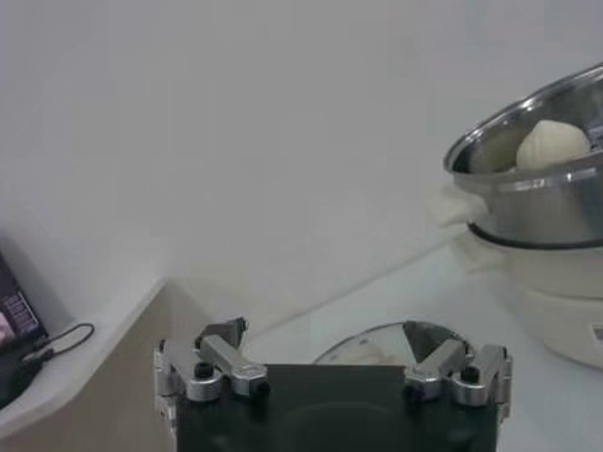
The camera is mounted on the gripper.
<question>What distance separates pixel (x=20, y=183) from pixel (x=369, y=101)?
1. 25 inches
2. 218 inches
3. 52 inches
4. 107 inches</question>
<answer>1.</answer>
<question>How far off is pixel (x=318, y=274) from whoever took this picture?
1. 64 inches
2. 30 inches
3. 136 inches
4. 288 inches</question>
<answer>2.</answer>
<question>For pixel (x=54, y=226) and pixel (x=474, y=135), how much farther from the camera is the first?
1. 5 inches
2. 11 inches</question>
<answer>2.</answer>
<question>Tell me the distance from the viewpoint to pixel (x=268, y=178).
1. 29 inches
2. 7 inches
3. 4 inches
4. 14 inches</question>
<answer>1.</answer>
